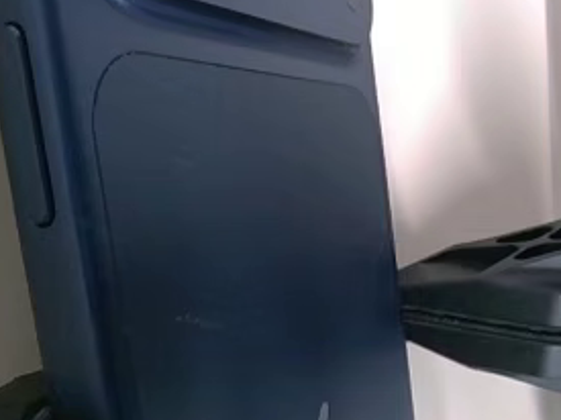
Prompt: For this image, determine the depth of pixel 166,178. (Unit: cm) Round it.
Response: 9 cm

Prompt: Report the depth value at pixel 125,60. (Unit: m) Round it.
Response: 0.08 m

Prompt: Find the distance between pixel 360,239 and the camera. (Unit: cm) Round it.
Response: 12 cm

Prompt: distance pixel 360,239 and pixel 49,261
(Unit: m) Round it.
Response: 0.06 m

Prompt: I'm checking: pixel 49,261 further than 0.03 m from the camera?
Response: yep

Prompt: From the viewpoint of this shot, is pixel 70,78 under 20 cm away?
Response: yep

